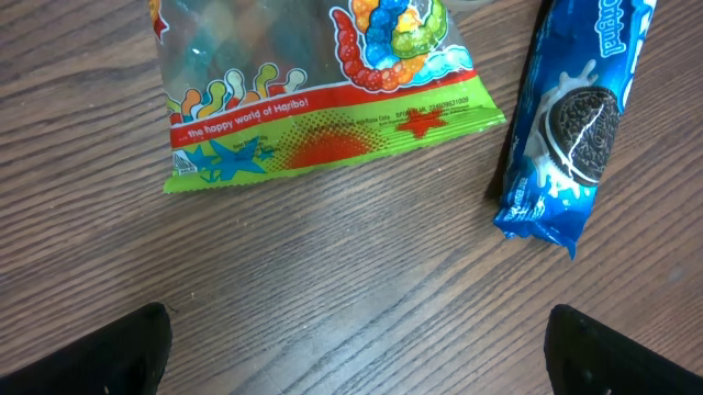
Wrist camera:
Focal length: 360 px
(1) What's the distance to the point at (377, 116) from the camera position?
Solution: About 0.142 m from the camera.
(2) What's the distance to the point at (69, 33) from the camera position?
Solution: About 0.152 m from the camera.
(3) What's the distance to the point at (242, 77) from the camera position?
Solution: About 0.140 m from the camera.
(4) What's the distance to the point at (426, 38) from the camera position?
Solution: About 0.122 m from the camera.
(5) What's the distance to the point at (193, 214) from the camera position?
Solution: About 0.172 m from the camera.
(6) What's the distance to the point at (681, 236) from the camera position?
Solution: About 0.241 m from the camera.
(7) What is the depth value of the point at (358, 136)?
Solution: Depth: 0.149 m.
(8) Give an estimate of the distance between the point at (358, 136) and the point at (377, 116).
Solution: That's roughly 0.012 m.
